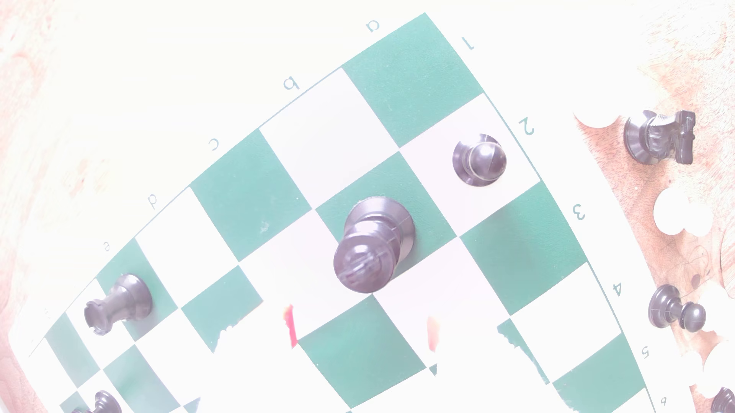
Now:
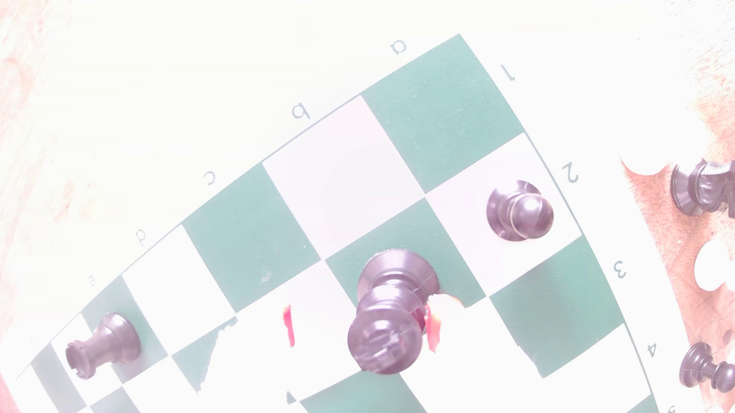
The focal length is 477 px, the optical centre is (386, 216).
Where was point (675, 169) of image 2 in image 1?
[628, 122]
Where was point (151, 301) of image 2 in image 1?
[162, 259]
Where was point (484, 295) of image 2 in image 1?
[454, 235]
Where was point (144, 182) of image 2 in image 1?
[154, 153]
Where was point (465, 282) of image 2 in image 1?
[438, 224]
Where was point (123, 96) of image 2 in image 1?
[132, 79]
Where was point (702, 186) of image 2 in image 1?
[651, 136]
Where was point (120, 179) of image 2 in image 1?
[132, 152]
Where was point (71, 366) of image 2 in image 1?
[89, 325]
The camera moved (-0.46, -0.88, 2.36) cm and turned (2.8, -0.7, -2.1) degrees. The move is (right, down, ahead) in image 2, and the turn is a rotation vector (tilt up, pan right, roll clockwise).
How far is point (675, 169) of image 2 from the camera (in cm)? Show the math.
Match in image 1: (628, 122)
Lens distortion: too large to triangulate
Depth ≈ 13.6 cm
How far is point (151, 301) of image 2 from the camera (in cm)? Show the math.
Match in image 1: (162, 259)
Lens distortion: too large to triangulate
Depth ≈ 15.7 cm
